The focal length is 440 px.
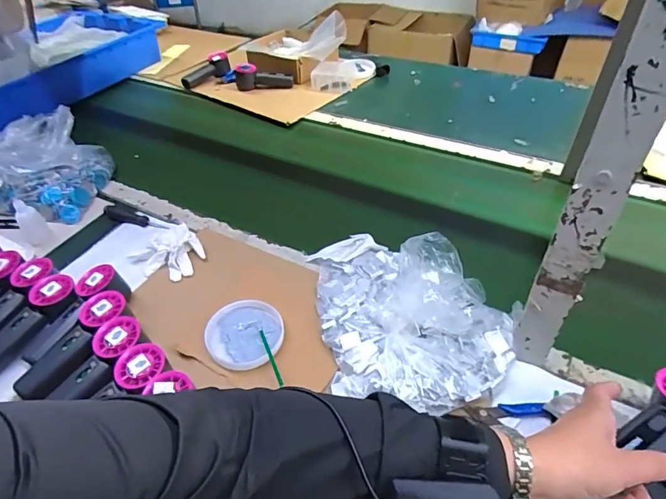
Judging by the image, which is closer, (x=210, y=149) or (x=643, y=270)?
(x=643, y=270)

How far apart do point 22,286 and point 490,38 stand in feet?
8.273

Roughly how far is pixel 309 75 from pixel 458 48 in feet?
5.717

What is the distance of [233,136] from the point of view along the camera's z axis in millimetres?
1035

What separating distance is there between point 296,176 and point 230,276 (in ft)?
0.960

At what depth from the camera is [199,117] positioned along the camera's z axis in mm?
1109

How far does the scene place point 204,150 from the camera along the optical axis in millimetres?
999

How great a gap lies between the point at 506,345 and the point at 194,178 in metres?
0.702

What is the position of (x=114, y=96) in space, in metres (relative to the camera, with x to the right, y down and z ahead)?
(-0.618, -0.433, 1.223)

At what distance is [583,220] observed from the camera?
1.312 feet

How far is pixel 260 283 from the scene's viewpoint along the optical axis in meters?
0.664

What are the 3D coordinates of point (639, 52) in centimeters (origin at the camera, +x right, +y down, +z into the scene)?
(20.7, -13.4, 30.6)

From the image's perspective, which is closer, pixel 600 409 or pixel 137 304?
pixel 600 409

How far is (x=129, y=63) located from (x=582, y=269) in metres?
1.395

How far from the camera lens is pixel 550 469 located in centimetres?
32.8

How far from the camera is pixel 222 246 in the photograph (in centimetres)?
72.1

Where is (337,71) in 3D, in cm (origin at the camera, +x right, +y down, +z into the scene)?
(1.0, -47.9, 118.8)

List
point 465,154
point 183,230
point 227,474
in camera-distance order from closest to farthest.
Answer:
point 227,474 → point 183,230 → point 465,154

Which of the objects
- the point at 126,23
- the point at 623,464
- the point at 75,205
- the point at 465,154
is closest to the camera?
the point at 623,464

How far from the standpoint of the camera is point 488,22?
7.779 ft

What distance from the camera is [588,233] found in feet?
1.330

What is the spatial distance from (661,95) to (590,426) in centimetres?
25.4

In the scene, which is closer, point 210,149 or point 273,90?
point 210,149
